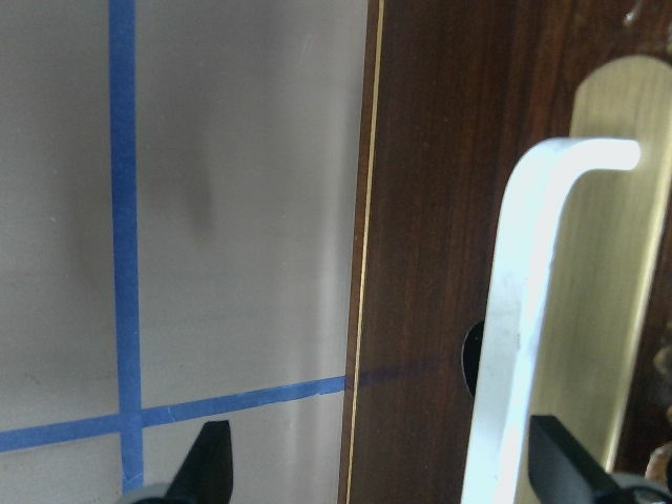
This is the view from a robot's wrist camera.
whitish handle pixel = [508, 314]
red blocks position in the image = red blocks not found
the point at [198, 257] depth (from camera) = 23.7 cm
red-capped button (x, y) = not found
